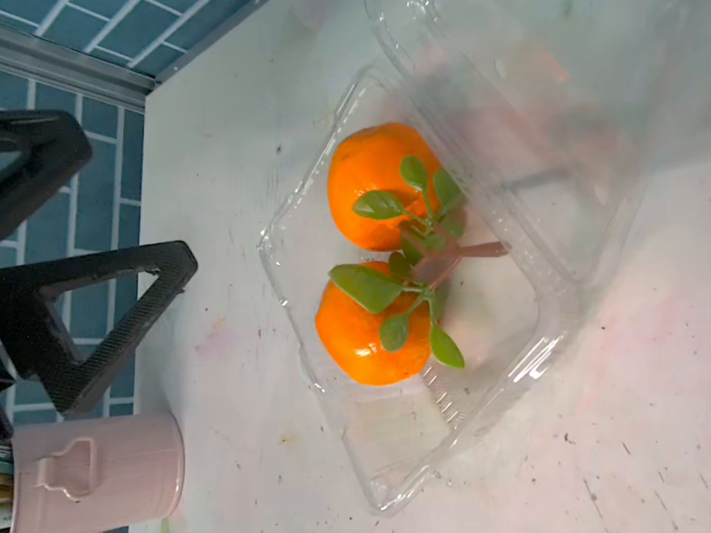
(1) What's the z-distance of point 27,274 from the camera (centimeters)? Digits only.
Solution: 22.0
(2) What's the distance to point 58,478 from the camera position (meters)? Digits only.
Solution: 0.468
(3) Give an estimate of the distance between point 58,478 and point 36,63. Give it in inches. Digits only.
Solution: 16.1
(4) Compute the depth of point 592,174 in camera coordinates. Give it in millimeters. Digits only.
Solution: 228
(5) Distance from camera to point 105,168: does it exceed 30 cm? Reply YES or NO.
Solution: YES
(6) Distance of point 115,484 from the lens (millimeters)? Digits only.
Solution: 491
